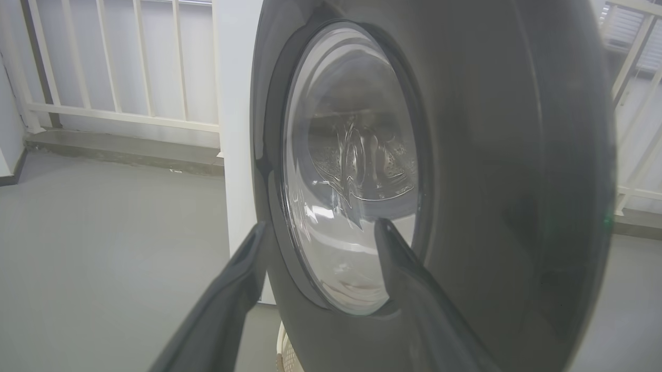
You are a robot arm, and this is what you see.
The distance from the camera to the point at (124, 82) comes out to 1.186 m.
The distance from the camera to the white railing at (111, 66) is 1.144 m.
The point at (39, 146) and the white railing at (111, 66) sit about 0.593 m from each other.
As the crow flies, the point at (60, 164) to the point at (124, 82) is 0.522 m.
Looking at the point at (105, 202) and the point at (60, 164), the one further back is the point at (60, 164).
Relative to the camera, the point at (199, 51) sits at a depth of 1.133 m.
